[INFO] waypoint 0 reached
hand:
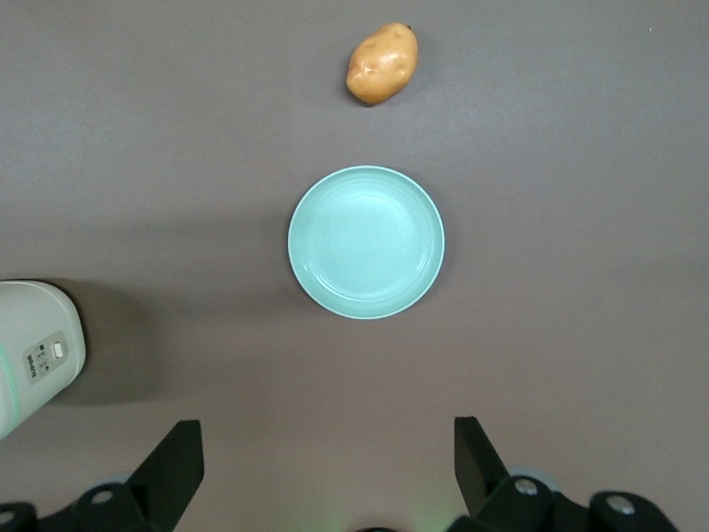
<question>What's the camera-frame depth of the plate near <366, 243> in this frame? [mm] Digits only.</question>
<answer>559</answer>
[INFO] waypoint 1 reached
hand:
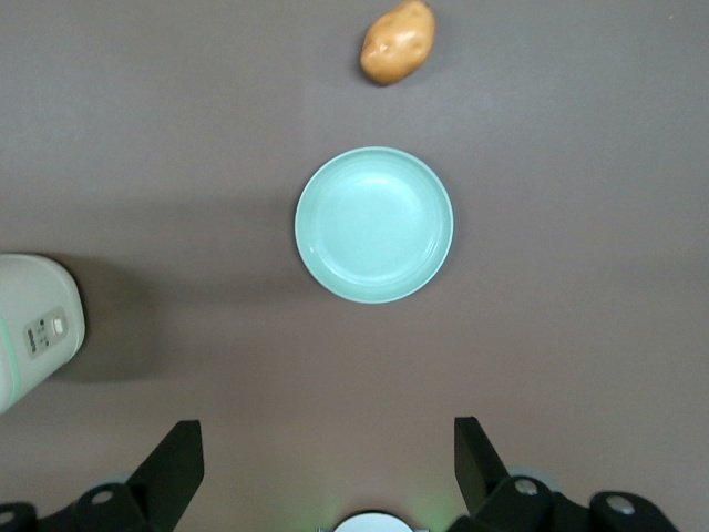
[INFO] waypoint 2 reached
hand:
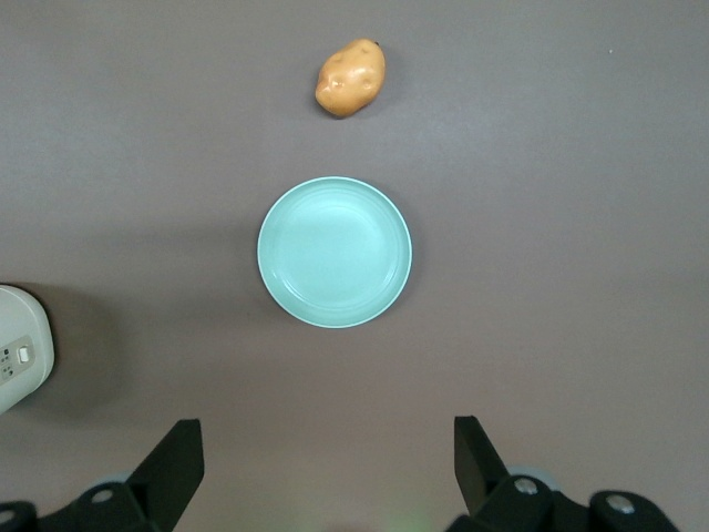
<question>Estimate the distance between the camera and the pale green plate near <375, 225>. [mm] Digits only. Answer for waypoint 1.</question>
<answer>552</answer>
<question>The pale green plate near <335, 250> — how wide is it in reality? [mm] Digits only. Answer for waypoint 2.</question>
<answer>201</answer>
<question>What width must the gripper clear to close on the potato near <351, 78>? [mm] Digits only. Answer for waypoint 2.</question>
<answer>92</answer>
